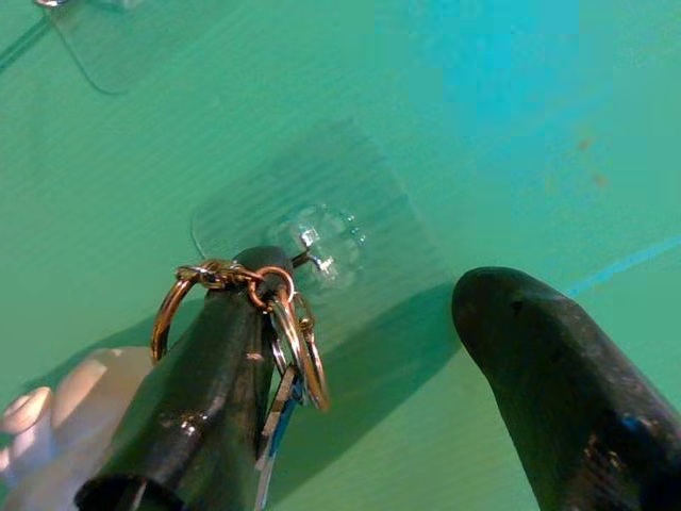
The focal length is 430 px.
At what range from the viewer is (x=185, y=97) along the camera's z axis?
10.1cm

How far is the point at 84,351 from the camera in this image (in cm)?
11.6

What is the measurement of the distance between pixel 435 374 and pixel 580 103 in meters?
0.066

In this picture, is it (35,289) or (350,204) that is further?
(35,289)

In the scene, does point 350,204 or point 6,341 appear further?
point 6,341

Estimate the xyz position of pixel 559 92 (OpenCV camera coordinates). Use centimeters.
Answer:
(4.6, -3.3, 8.8)

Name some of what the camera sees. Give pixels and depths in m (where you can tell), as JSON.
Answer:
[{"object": "hook", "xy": [316, 247], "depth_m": 0.099}, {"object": "key ring", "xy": [286, 333]}, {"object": "keys", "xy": [279, 410], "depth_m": 0.088}]

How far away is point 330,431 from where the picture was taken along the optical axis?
105mm

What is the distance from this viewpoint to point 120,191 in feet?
0.357

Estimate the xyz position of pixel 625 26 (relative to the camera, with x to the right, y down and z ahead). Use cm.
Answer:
(5.7, -4.4, 8.4)

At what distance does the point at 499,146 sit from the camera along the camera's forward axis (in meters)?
0.090

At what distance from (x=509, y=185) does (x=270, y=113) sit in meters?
0.055

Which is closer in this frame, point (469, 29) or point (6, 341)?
point (469, 29)

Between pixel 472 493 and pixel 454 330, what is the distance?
0.126ft

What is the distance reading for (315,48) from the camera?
0.093 metres

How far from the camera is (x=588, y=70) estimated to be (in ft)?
0.283

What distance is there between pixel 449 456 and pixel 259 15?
10.9cm

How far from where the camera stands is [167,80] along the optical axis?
101 mm
